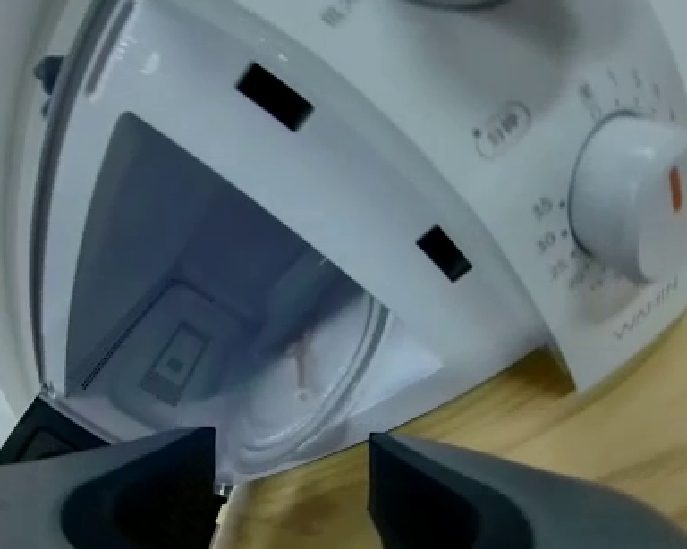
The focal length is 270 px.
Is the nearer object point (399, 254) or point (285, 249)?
point (399, 254)

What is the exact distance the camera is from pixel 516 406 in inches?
5.14

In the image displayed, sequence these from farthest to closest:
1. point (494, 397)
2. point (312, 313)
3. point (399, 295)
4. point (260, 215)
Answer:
1. point (260, 215)
2. point (312, 313)
3. point (494, 397)
4. point (399, 295)

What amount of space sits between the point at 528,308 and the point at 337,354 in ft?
0.454

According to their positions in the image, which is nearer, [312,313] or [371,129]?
[371,129]

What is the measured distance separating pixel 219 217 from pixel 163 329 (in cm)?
17.9

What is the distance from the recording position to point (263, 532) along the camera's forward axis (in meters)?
0.180

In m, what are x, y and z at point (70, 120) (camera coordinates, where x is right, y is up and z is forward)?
(-0.100, 0.064, 0.066)

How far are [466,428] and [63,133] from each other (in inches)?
9.75

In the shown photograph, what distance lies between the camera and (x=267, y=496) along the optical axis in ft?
0.681

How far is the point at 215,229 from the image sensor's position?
0.357m

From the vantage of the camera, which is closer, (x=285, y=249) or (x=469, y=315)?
(x=469, y=315)

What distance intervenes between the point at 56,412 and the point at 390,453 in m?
0.317

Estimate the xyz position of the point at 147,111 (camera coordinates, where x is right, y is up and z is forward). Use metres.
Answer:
(-0.063, 0.058, 0.071)

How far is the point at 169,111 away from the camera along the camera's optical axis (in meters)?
0.072

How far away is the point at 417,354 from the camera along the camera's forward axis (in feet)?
0.489

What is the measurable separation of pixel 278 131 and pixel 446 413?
0.176 meters

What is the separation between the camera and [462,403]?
0.154 m

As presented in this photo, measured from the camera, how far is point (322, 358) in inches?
8.75

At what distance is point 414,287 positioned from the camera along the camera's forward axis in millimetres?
110

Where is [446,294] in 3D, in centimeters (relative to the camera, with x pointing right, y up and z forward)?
(4.3, -0.8, 11.2)

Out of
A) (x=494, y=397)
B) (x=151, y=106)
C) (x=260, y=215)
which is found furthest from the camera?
(x=260, y=215)

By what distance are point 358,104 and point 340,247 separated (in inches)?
1.90
